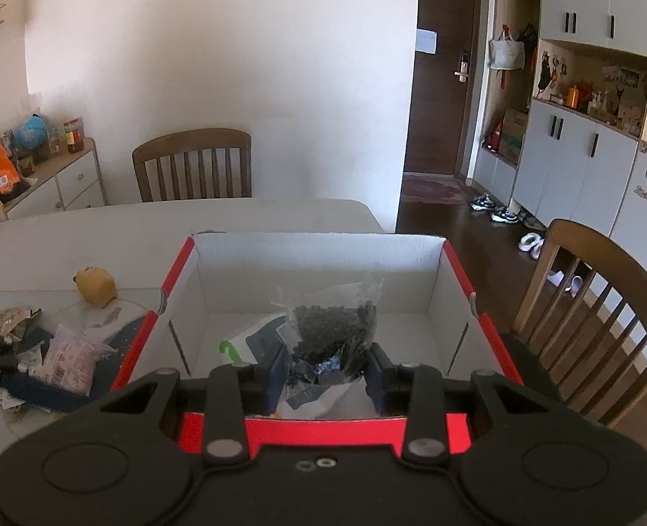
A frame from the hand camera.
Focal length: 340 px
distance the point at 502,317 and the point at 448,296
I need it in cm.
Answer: around 138.9 centimeters
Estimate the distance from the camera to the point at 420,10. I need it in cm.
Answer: around 214.9 centimeters
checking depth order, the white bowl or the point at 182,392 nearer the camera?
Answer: This image doesn't seem to have a white bowl in it.
